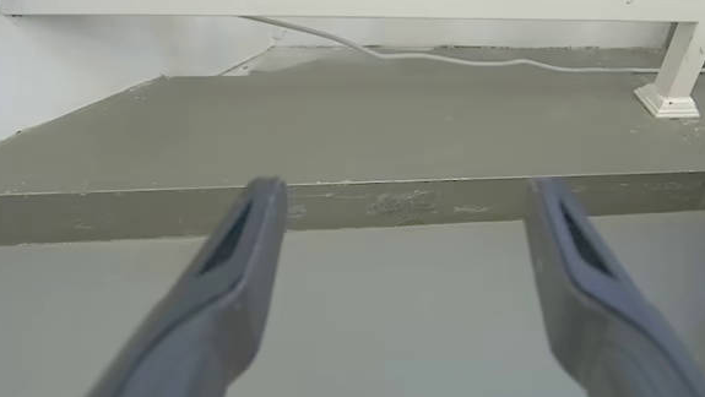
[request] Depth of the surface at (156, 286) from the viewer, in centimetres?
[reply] 67.5 cm
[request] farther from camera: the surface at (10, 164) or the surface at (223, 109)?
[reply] the surface at (223, 109)
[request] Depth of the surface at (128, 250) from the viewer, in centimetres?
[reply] 71.1 cm
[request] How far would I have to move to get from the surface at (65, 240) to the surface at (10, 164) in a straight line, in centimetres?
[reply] 10.6 cm
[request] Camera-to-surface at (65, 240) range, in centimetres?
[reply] 71.1 cm
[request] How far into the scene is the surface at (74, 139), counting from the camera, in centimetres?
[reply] 74.2 cm
